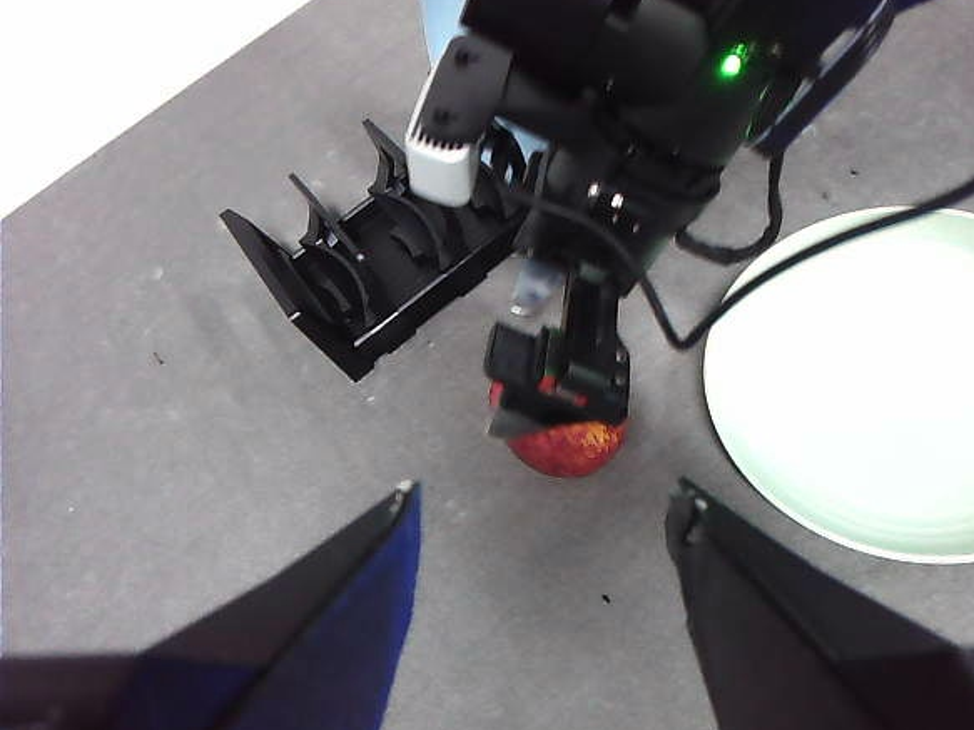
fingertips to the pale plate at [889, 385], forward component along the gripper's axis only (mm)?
259 mm
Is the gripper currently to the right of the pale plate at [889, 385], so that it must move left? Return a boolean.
false
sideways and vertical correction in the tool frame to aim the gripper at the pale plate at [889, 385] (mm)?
right 182 mm, down 86 mm
